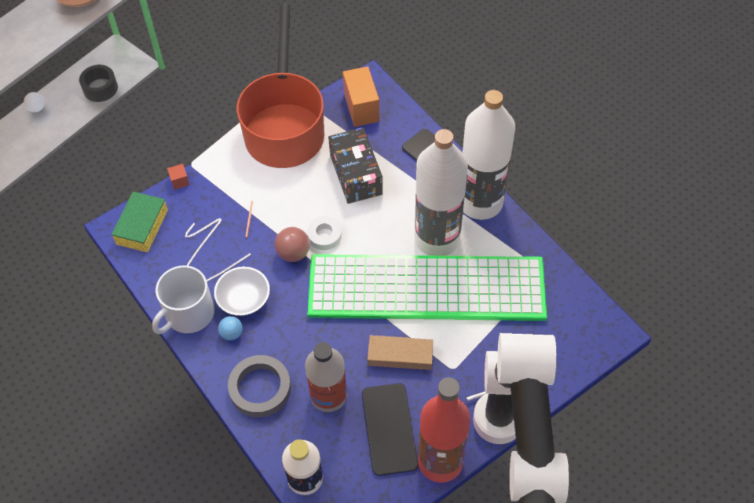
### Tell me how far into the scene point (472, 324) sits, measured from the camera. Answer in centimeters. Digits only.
186

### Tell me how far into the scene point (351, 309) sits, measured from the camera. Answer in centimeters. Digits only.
186

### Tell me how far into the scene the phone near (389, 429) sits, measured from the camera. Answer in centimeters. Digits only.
175

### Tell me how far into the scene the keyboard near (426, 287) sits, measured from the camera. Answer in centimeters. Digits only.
188

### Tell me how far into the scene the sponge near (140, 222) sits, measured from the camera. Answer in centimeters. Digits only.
194

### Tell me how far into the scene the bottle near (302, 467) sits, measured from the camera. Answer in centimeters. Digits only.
161

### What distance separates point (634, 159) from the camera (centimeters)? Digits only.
287

